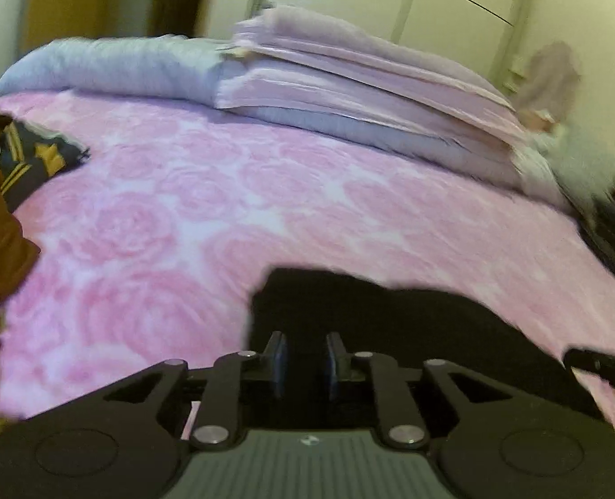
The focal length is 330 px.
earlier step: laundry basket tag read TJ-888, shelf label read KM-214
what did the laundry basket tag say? the laundry basket tag said TJ-888.
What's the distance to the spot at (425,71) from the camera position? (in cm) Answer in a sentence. The z-distance from the camera to the spot at (425,71) is 62.5 cm.
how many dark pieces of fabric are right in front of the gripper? just one
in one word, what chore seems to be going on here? folding
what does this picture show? a black gripper reaches toward a dark piece of fabric on a bed with a pink rose-patterned cover, with folded pale bedding at the far side.
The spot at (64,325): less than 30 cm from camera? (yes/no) yes
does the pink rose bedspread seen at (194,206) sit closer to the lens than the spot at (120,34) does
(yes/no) yes
